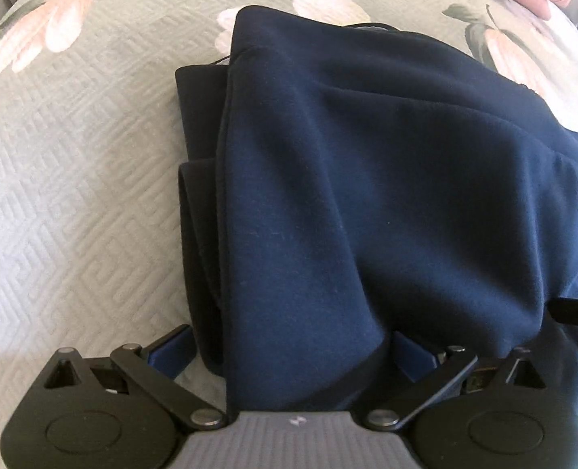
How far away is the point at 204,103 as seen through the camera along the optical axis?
151 mm

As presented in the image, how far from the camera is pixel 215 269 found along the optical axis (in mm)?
120

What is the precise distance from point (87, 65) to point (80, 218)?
13.1 centimetres

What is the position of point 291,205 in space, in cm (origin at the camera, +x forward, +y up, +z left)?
(10.0, 1.0, -0.1)

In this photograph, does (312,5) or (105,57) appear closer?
(105,57)

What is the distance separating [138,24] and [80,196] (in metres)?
0.16

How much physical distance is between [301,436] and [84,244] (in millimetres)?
150

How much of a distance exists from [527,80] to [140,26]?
1.435ft

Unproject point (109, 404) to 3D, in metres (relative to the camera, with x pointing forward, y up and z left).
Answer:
(0.055, -0.040, 0.044)

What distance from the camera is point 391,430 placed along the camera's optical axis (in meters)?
0.05

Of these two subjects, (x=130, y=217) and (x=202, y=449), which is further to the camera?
(x=130, y=217)

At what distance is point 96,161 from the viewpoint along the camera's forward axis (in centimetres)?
15.2

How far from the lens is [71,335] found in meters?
0.13

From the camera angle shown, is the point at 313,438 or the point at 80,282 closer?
the point at 313,438

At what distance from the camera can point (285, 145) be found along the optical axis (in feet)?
0.34

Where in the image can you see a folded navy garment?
(379,180)

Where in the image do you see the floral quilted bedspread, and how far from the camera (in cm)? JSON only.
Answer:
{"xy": [76, 163], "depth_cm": 15.0}

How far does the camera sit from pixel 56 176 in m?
0.14

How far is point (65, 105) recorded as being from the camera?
0.517ft
